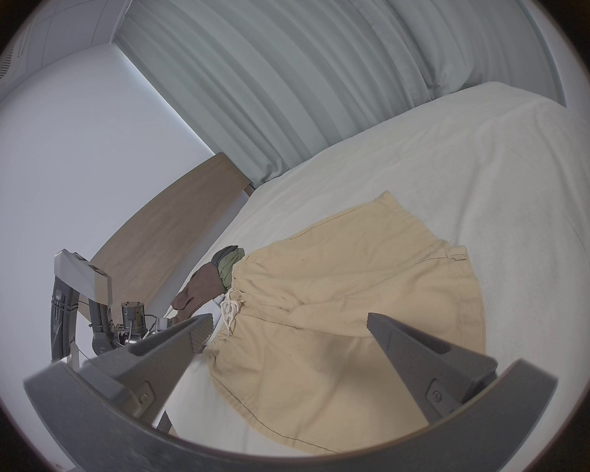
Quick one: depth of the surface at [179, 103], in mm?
952 millimeters

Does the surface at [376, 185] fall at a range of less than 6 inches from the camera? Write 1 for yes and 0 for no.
0

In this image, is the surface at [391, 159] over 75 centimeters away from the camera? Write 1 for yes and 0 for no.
0

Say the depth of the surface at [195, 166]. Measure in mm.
1163 millimeters

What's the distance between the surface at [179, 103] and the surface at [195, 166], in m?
0.580 meters

